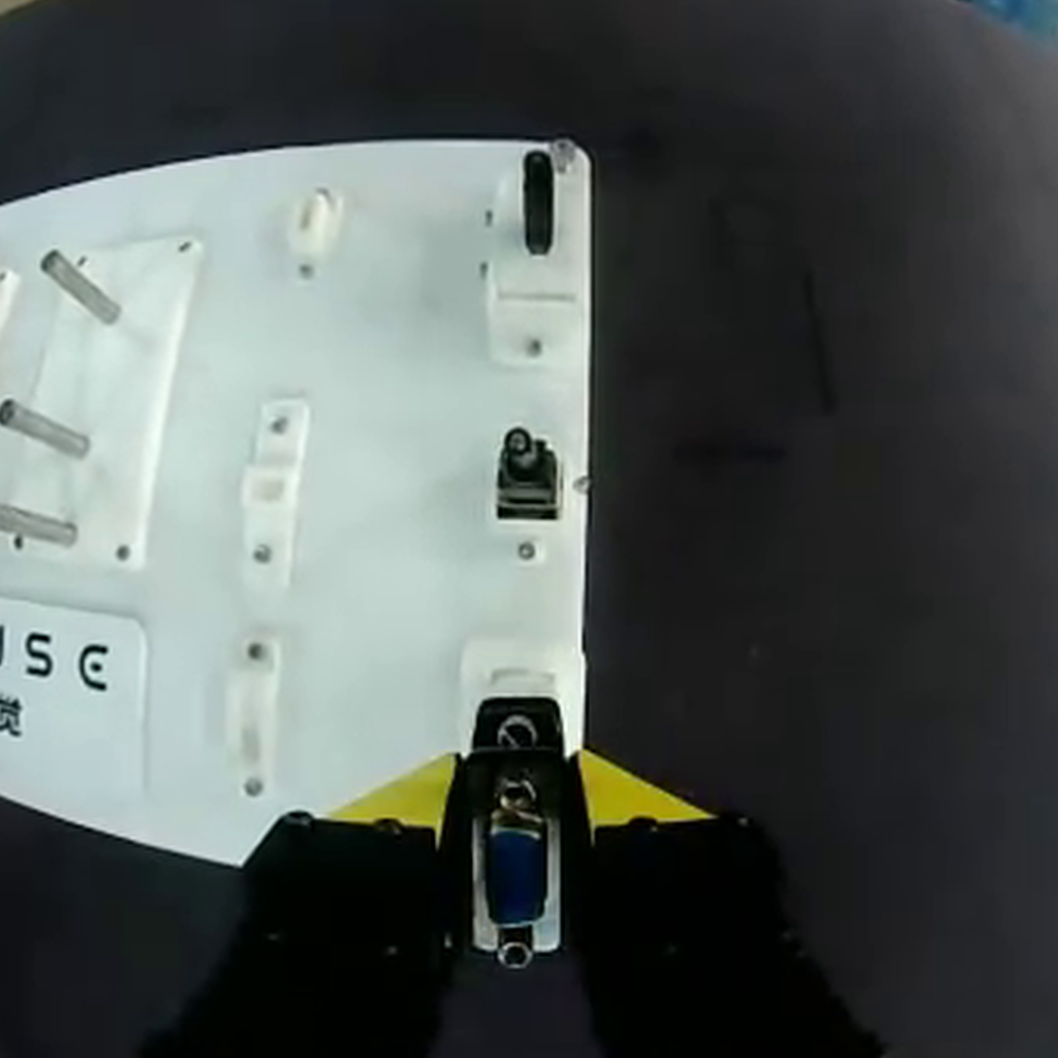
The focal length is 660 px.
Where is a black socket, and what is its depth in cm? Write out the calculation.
Position in the image: (524, 474)
Edges: (529, 430), (529, 518)
Apparent size = 518 - 430 = 88 px
Physical size ≈ 2.3 cm
Distance = focal length · physical size / apparent size = 660 · 2.3 / 88 = 17.2 cm
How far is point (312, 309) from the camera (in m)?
0.199
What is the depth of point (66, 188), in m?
0.207
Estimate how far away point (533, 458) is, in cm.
17.0
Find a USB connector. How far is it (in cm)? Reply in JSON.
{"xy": [511, 872], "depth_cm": 9.5}
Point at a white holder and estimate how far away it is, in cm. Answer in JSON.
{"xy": [536, 322], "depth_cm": 18.6}
